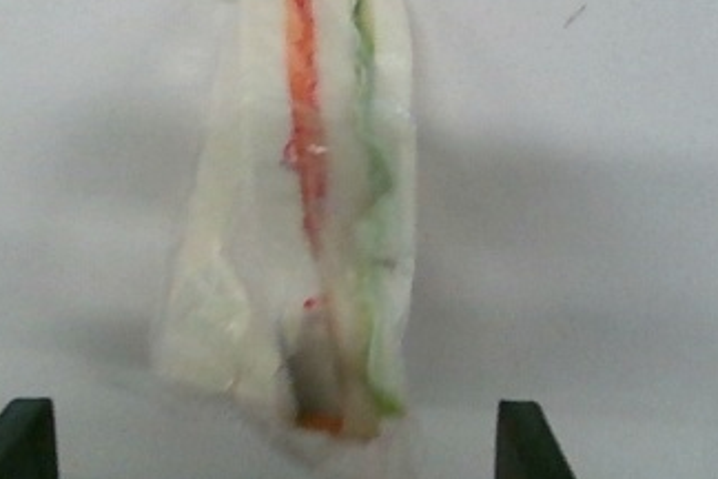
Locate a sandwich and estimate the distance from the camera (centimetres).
(x=302, y=196), 22cm
